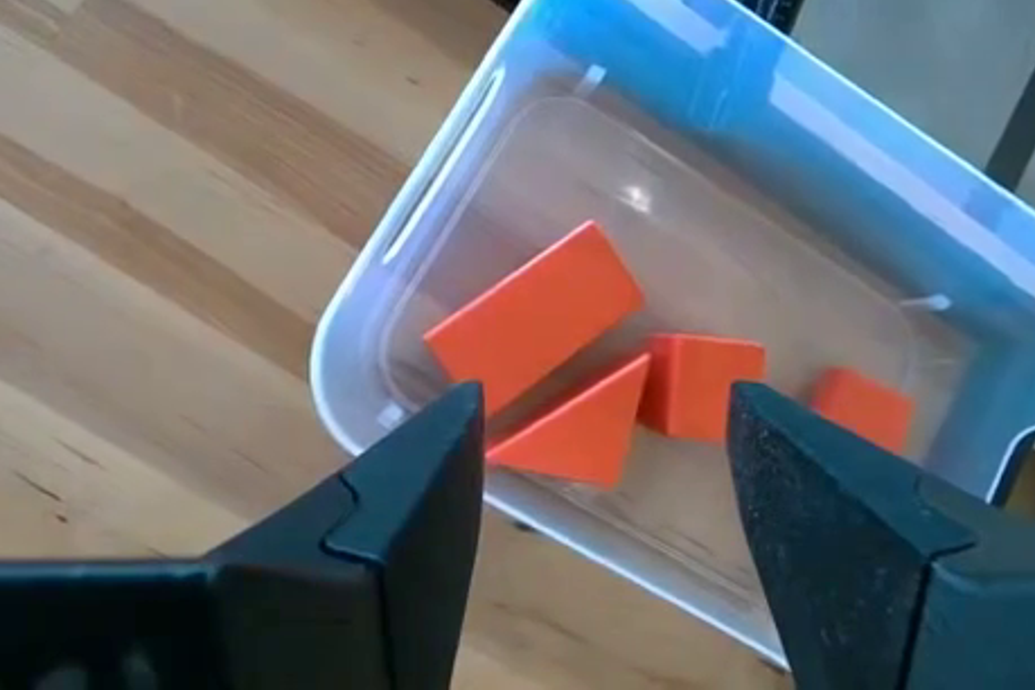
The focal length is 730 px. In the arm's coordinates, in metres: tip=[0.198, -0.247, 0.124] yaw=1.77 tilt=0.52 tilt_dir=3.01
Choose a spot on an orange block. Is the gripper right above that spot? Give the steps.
Orange block: at (499, 343)
Spot straight below the gripper: (516, 394)
Offset right in the image ~ -0.005 m
Offset up in the image ~ 0.014 m
Image right, in the arm's axes = (cos(yaw), sin(yaw)) = (cos(1.77), sin(1.77)) = (-0.198, 0.980)
Image up, in the arm's axes = (-sin(yaw), cos(yaw)) = (-0.980, -0.198)
Move = offset right * image right + offset up * image up = -0.005 * (-0.198, 0.980) + 0.014 * (-0.980, -0.198) = (-0.013, -0.008) m
New position = tip + move = (0.198, -0.247) + (-0.013, -0.008) = (0.185, -0.255) m
Distance to move = sqrt((-0.013)**2 + (-0.008)**2) = 0.015 m
Lined up (within 0.02 m)? 0.015 < 0.02, so yes
